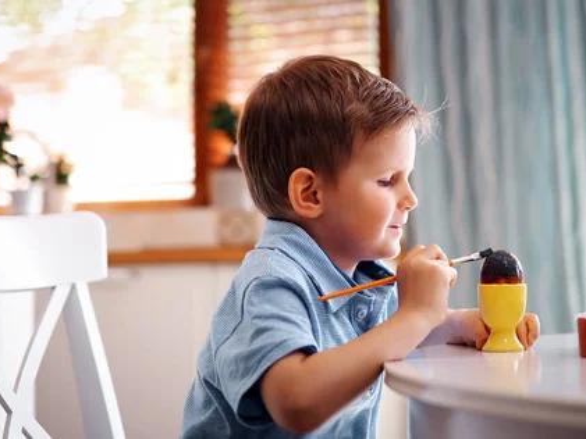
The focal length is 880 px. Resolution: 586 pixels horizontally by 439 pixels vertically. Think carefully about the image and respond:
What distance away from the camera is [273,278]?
0.89 meters

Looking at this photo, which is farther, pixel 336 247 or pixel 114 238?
pixel 114 238

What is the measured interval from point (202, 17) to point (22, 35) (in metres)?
0.66

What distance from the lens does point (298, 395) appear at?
78 centimetres

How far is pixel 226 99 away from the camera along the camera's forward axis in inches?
119

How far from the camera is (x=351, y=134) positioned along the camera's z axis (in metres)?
1.04

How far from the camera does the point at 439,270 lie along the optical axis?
904 millimetres

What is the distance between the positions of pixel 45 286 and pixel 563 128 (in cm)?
166

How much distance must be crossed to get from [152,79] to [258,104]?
6.82 ft

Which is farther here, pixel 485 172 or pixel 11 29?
pixel 11 29

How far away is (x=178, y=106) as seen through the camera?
10.1 feet

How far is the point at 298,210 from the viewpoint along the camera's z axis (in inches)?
41.6

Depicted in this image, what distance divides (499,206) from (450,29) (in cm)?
52

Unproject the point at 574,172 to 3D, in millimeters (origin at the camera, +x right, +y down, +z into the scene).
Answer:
(765, -127, 2375)

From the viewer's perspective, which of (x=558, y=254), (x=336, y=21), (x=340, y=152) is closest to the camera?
(x=340, y=152)

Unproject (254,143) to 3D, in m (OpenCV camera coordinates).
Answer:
(-0.05, -0.09, 1.10)

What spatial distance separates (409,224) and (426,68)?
45 cm

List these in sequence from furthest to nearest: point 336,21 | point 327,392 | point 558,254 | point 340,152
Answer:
point 336,21 → point 558,254 → point 340,152 → point 327,392

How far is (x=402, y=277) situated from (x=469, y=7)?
5.69ft

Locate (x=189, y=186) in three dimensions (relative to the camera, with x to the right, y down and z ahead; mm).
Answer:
(-356, -113, 3082)

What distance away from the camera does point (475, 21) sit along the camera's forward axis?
97.1 inches

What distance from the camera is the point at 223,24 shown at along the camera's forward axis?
9.89 feet

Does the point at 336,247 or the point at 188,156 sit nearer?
the point at 336,247
